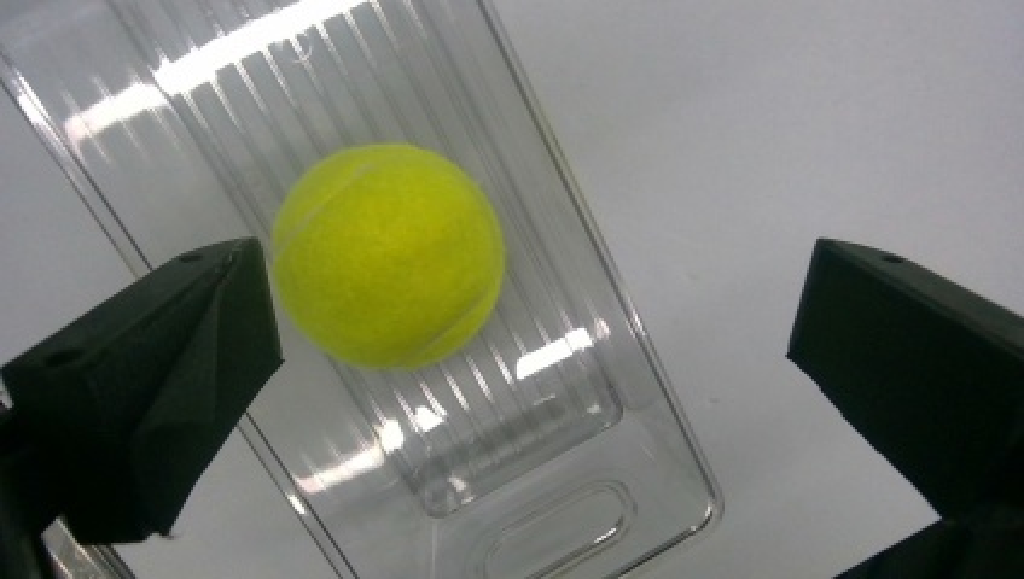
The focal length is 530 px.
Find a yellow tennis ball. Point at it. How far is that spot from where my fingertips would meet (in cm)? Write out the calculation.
Where the fingertips would meet: pixel (535, 267), depth ≈ 10.8 cm
Yellow tennis ball: pixel (390, 247), depth ≈ 13.1 cm
Ahead = object depth − fingertip depth = 13.1 − 10.8 = 2.3 cm
Right of the fingertips ≈ -3.5 cm
Down from the fingertips ≈ -0.6 cm
Total distance = √(ahead² + right² + down²) = √(2.3² + (-3.5)² + (-0.6)²) = 4.2 cm
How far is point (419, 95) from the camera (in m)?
0.187
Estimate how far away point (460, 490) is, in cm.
21.5
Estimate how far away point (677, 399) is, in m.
0.221
